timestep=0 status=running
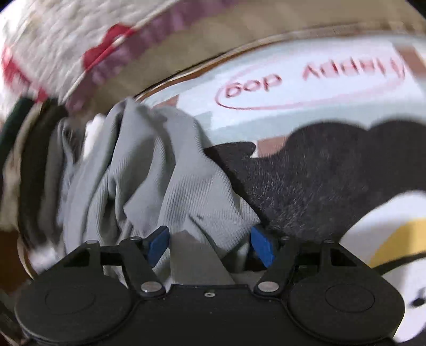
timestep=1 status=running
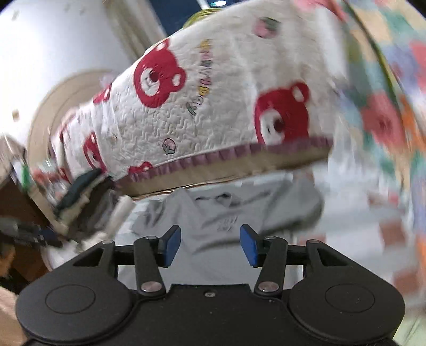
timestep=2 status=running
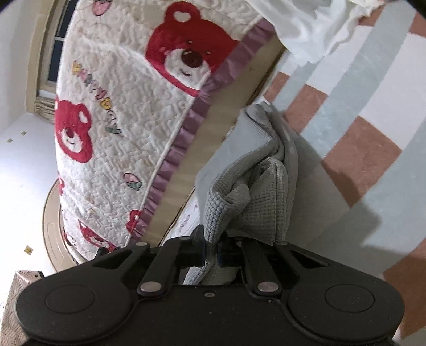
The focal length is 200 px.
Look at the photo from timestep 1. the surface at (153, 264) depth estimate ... 2.8 in
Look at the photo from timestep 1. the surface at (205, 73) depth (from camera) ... 21.7 in
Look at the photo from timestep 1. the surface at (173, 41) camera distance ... 21.2 in
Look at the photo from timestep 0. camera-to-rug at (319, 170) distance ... 6.5 in
